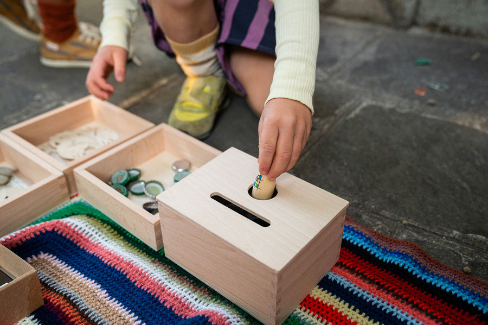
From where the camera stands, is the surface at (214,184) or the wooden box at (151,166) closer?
The surface at (214,184)
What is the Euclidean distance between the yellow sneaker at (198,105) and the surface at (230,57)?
0.11 m
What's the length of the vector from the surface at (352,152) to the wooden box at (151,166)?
0.36 m
